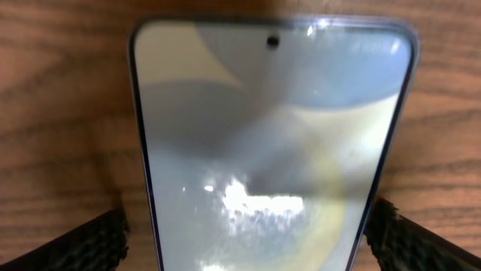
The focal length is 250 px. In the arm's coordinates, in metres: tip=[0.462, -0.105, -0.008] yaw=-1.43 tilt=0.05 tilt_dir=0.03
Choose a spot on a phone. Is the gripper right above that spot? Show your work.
Phone: at (269, 97)
Going straight down, the gripper lands at: (238, 222)
Offset right in the picture ~ 0.009 m
Offset up in the picture ~ 0.051 m
Picture right, in the arm's axes = (cos(yaw), sin(yaw)) = (cos(-1.43), sin(-1.43)) = (0.140, -0.990)
Picture up, in the arm's axes = (-sin(yaw), cos(yaw)) = (0.990, 0.140)
Move = offset right * picture right + offset up * picture up = 0.009 * (0.140, -0.990) + 0.051 * (0.990, 0.140) = (0.052, -0.002) m
New position = tip + move = (0.462, -0.105) + (0.052, -0.002) = (0.514, -0.107) m
Length of the move = sqrt(0.052**2 + (-0.002)**2) = 0.052 m
Lined up (within 0.02 m)? 0.052 >= 0.02, so no
